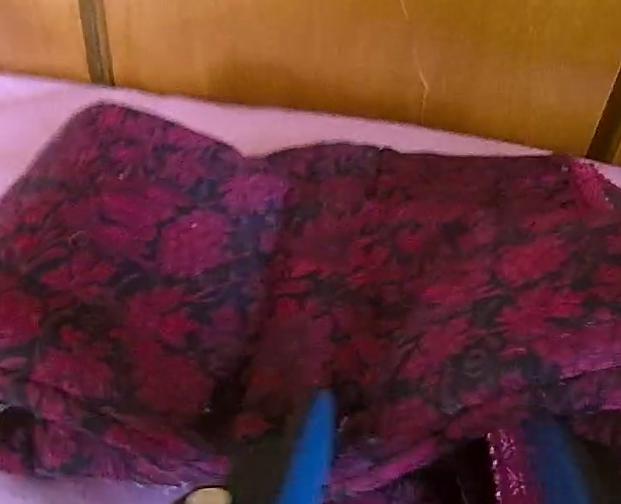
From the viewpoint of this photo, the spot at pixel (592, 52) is 287 mm away.
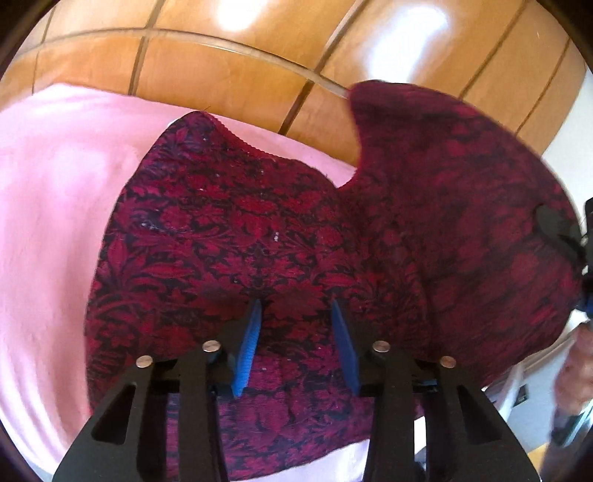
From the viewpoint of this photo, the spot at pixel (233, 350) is 74 mm away.
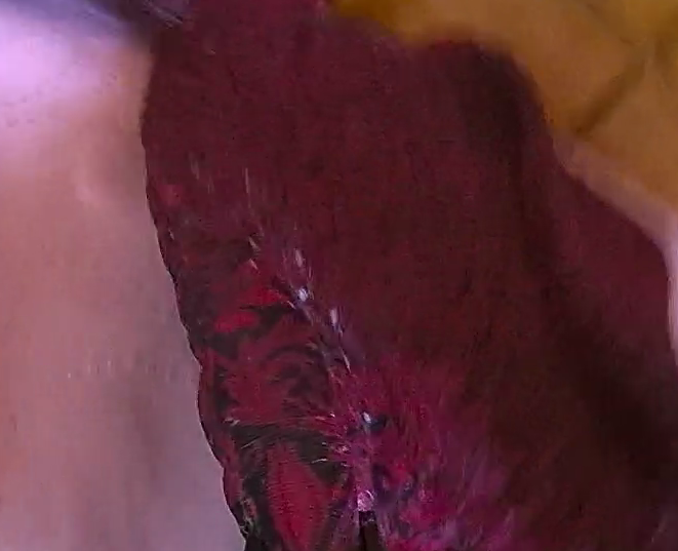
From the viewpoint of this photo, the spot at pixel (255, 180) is 269 mm away.
